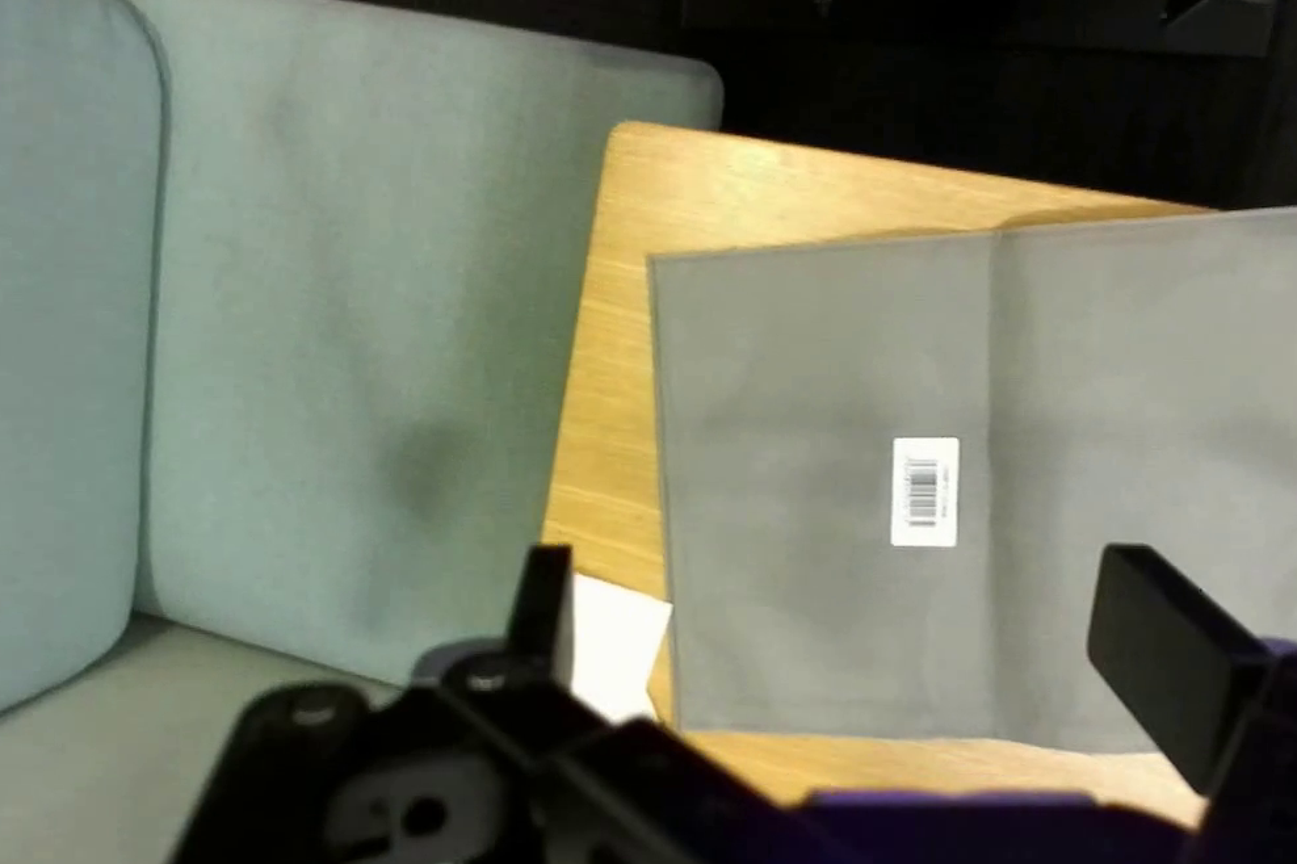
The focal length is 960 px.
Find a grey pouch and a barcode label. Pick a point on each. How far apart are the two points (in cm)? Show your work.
Grey pouch: pixel (1062, 431), depth ≈ 48.0 cm
Barcode label: pixel (924, 491), depth ≈ 49.7 cm
Offset in the image plane ≈ 7.1 cm
Depth offset = 49.7 - 48.0 = 1.7 cm
Total distance = sqrt(offset in the image plane^2 + depth offset^2) = sqrt(7.1^2 + 1.7^2) = 7.3 cm
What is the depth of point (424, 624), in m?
0.91
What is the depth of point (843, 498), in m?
0.51
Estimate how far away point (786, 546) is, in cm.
51.8
